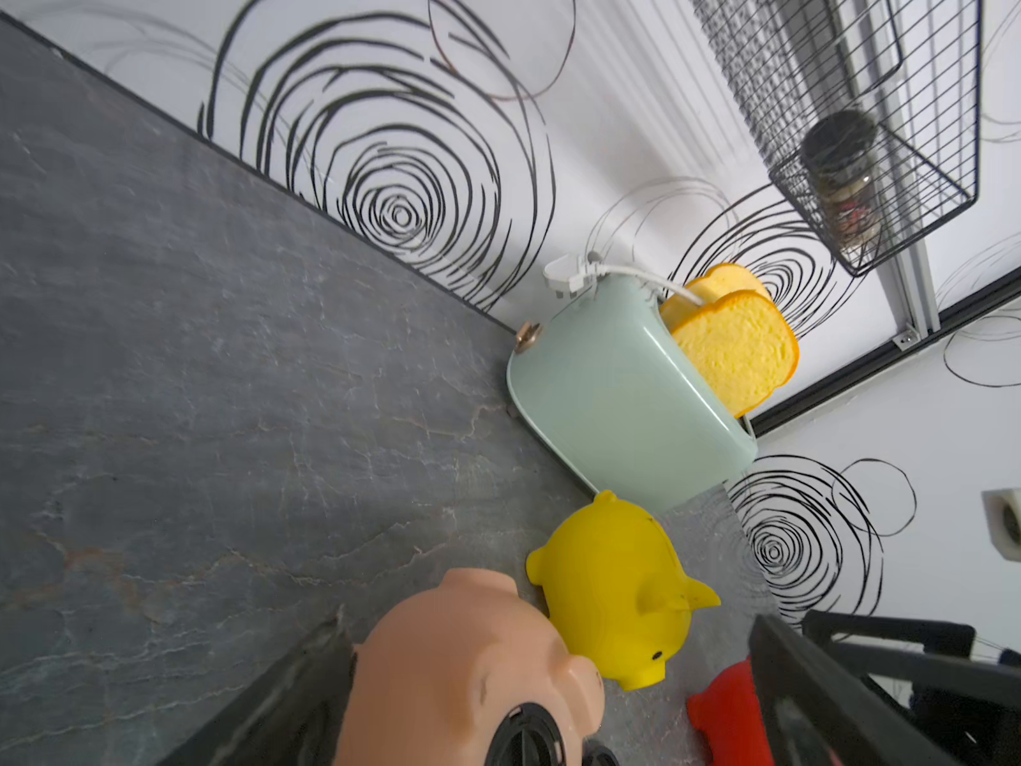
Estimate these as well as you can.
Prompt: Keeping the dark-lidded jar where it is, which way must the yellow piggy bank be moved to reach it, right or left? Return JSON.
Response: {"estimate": "right"}

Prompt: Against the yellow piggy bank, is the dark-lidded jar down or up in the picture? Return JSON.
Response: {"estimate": "up"}

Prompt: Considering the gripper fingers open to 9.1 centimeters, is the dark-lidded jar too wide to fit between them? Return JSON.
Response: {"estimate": false}

